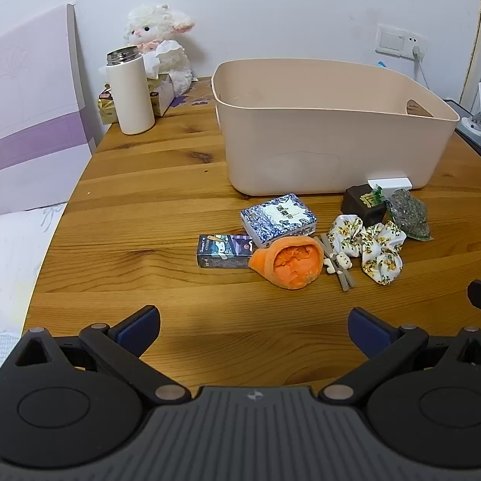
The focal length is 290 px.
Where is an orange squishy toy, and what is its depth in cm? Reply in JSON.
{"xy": [289, 264], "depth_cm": 24.8}
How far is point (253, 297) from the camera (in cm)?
24.2
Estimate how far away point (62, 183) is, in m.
0.648
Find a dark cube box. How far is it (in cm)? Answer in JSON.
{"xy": [364, 204], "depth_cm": 27.4}
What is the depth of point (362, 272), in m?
0.257
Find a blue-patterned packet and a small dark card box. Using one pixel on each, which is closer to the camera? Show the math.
Blue-patterned packet: pixel (279, 218), depth ≈ 27.4 cm
Small dark card box: pixel (223, 251), depth ≈ 24.7 cm
Comparison: 24.7 < 27.4
Answer: small dark card box
